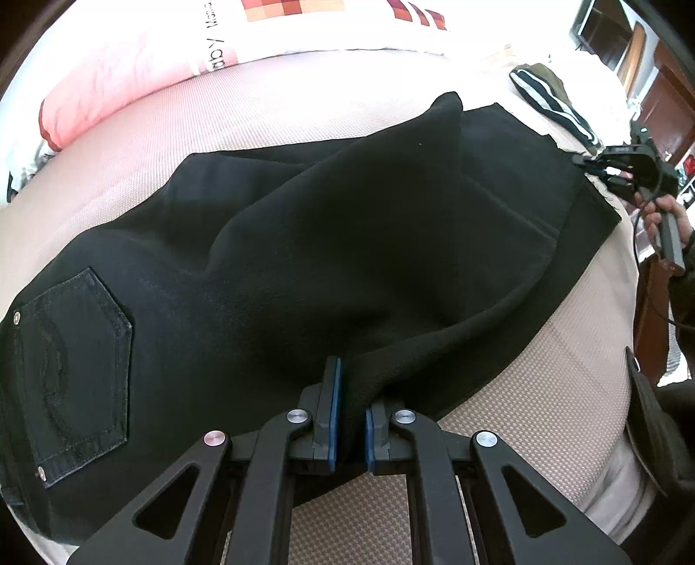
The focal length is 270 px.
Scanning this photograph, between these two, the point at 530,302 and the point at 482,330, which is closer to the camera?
the point at 482,330

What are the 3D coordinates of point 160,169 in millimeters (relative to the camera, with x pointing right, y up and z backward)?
(-177, 117, -188)

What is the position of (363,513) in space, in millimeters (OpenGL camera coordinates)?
(9, -122, -112)

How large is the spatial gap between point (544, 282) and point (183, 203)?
0.28 metres

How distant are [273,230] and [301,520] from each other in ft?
0.54

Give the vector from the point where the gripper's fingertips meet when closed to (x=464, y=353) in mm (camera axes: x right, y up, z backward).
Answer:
(66, 0, -10)

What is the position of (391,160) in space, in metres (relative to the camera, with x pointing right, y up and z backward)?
(0.026, 0.080, -0.146)

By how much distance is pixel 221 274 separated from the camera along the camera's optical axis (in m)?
0.14

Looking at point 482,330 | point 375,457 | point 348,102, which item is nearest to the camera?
point 375,457

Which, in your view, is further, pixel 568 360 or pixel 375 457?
pixel 568 360

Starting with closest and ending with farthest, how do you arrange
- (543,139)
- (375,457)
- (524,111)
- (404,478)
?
(375,457)
(404,478)
(543,139)
(524,111)

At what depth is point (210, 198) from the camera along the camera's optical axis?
0.529 ft

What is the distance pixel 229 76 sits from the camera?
0.27 metres

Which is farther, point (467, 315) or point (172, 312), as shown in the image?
point (467, 315)

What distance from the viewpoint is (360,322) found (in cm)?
13.4

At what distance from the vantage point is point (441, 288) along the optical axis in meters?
0.15

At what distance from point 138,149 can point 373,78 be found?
0.33 metres

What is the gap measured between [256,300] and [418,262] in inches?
3.60

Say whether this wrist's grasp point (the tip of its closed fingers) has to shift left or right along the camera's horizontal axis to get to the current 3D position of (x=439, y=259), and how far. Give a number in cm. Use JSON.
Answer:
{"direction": "right", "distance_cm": 5.5}

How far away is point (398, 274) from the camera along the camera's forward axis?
0.15m

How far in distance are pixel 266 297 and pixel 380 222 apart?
0.07 metres

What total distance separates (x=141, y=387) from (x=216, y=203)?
0.420 feet

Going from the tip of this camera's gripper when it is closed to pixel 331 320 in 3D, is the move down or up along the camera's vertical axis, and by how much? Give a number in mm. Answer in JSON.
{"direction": "up", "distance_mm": 21}

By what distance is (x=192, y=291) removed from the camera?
0.437ft

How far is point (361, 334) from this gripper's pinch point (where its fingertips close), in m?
0.02

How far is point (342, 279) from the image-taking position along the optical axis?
139 mm

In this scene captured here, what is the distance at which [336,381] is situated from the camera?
0.09 metres
